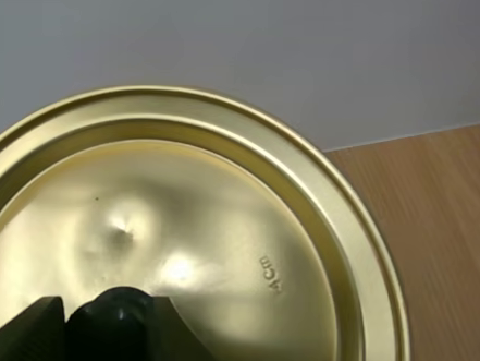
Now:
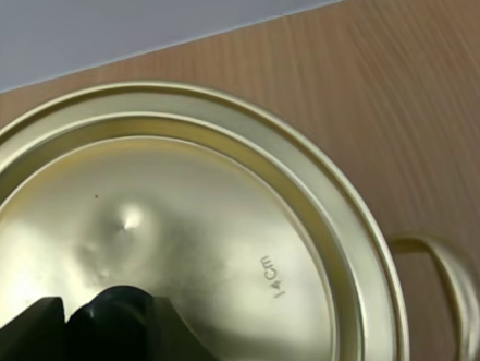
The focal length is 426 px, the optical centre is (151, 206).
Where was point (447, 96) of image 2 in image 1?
[384, 224]
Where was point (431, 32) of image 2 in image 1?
[375, 179]
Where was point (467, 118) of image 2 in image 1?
[396, 240]
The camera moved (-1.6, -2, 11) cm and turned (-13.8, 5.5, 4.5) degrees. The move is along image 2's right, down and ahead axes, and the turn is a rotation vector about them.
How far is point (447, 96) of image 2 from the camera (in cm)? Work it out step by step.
Same point in image 1: (384, 224)
Lens distortion: too large to triangulate
Depth ≈ 23.6 cm
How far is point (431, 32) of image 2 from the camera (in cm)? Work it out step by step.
Same point in image 1: (375, 179)
Lens distortion: small
Without the rotation = (375, 179) rotated by (13.8, -5.5, -4.5) degrees = (328, 60)
Shift in x = 328 - 431 = -103 px
Pixels from centre = 328 - 151 = 177 px
Depth = (focal length × move right - pixels from centre × move ahead) / shift = (426 × (-1.6) - 177 × 11) / (-103) = (-681.6 - 1947) / (-103) = -2628.6 / (-103) = 25.5 cm
